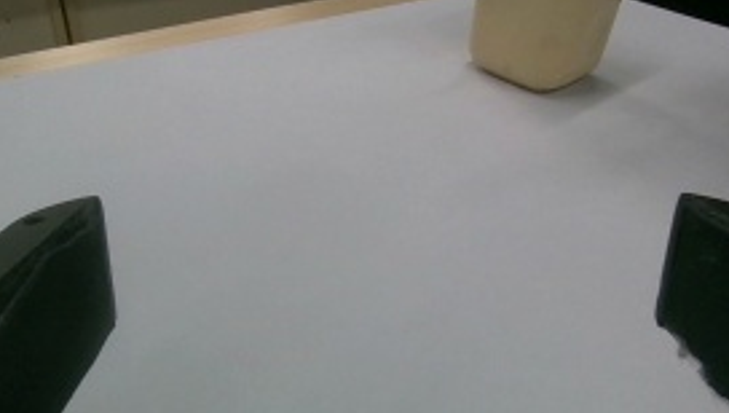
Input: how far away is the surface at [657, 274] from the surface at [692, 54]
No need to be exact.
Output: roughly 32 centimeters
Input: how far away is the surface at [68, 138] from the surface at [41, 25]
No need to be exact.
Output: roughly 126 centimeters
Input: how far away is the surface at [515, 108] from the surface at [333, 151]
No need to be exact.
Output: roughly 14 centimeters
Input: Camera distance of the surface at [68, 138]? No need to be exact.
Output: Its depth is about 34 centimeters.
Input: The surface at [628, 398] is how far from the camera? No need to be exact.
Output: Somewhere near 23 centimeters.
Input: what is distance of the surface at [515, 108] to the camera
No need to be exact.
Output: About 41 centimeters from the camera.
